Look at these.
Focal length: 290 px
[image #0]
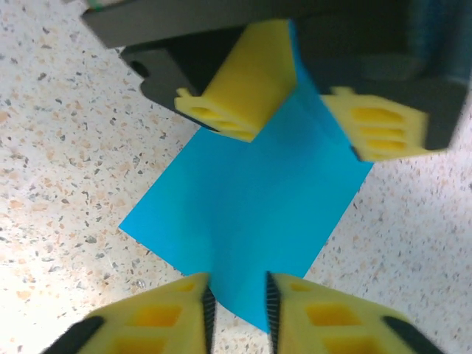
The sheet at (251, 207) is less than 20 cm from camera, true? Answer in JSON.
{"estimate": true}

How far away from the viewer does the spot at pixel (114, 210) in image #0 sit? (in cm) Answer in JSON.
{"estimate_cm": 13.4}

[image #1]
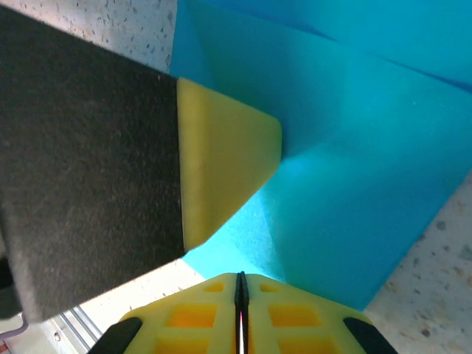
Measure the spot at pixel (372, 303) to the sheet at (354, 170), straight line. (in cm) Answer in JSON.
{"estimate_cm": 3.9}

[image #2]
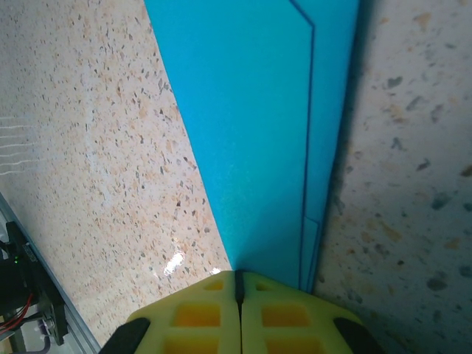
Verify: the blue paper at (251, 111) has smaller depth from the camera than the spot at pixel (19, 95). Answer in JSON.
{"estimate": true}

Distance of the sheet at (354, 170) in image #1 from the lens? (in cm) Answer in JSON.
{"estimate_cm": 7.6}

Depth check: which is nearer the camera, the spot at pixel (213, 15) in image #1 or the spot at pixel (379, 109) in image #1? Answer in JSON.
{"estimate": "spot at pixel (379, 109) in image #1"}

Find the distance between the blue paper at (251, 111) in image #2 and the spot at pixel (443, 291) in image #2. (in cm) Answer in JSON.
{"estimate_cm": 5.6}

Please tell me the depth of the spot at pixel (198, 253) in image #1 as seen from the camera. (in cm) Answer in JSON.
{"estimate_cm": 12.6}

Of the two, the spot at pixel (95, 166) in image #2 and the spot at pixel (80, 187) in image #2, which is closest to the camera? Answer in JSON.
{"estimate": "spot at pixel (95, 166) in image #2"}

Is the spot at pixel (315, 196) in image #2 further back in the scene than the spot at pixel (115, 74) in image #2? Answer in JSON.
{"estimate": false}

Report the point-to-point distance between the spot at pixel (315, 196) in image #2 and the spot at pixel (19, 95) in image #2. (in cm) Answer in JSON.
{"estimate_cm": 28.3}

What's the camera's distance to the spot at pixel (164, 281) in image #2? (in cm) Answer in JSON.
{"estimate_cm": 13.3}

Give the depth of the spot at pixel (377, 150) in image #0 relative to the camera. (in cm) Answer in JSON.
{"estimate_cm": 8.8}

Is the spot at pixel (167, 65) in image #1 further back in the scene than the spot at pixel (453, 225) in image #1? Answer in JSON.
{"estimate": true}

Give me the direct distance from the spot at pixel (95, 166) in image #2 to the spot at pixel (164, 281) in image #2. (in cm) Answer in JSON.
{"estimate_cm": 7.6}

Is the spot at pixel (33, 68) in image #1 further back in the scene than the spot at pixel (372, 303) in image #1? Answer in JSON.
{"estimate": false}

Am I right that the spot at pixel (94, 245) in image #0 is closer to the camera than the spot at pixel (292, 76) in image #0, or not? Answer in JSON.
{"estimate": false}

